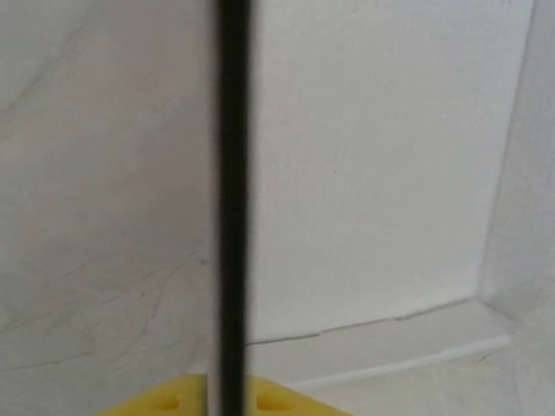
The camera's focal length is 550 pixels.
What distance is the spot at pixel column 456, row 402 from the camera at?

approx. 27.0 cm

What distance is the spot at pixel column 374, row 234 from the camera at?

approx. 24.8 cm

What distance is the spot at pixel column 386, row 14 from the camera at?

approx. 20.7 cm

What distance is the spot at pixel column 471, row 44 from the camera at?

approx. 22.3 cm

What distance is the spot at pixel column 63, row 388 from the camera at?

approx. 25.2 cm

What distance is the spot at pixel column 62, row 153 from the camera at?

approx. 29.9 cm

